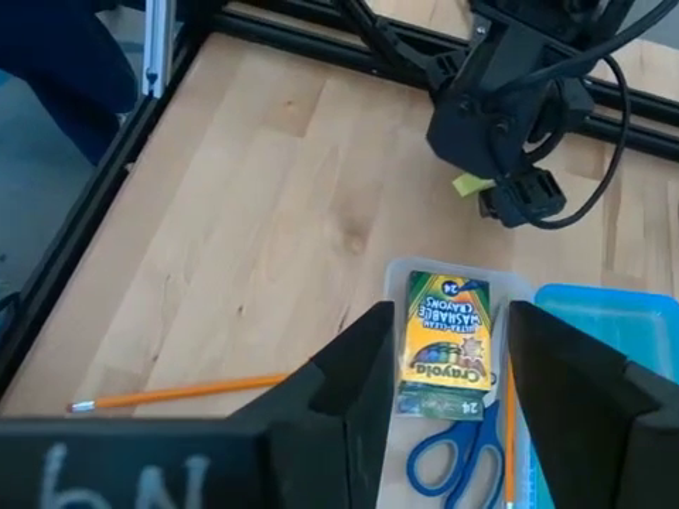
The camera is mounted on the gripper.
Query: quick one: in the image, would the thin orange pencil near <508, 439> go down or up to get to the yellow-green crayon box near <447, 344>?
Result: up
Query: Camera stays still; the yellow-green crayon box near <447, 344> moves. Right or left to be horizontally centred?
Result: left
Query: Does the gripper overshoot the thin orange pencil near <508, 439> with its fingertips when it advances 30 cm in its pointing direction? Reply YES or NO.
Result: YES
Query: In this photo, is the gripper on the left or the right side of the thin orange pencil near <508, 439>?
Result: left
